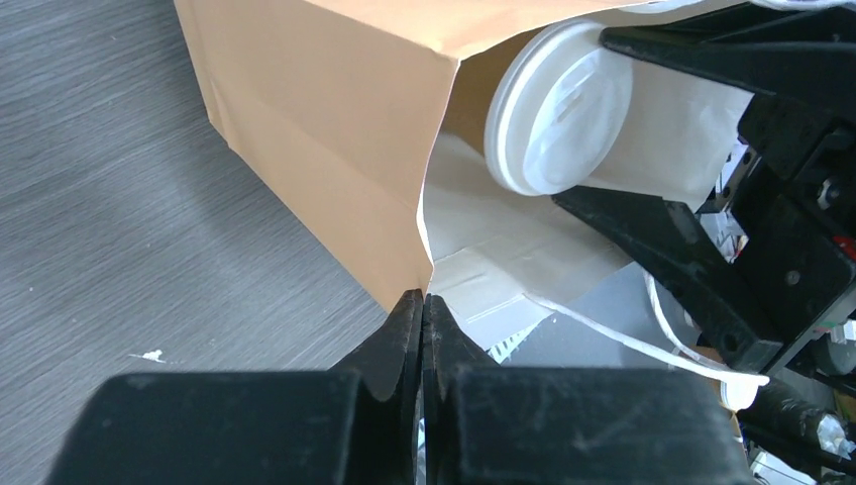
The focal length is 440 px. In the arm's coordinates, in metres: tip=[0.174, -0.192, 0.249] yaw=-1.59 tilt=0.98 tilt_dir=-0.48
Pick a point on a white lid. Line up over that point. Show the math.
White lid: at (560, 103)
Where the gripper would land: (374, 286)
Gap right in the image ≈ 0.085 m
Gap up in the image ≈ 0.083 m
Image right, in the arm's axes = (cos(yaw), sin(yaw)) = (cos(-1.59), sin(-1.59)) = (-0.019, -1.000)
Image up, in the arm's axes = (-sin(yaw), cos(yaw)) = (1.000, -0.019)
Move = gap right · image right + gap up · image up = 0.085 · (-0.019, -1.000) + 0.083 · (1.000, -0.019) = (0.081, -0.087) m
Target = tip + move = (0.174, -0.192) + (0.081, -0.087) = (0.255, -0.279) m
Length of the move = √(0.081² + (-0.087)²) = 0.119 m
Lined up before moving (within 0.02 m)? 0.119 ≥ 0.02, so no
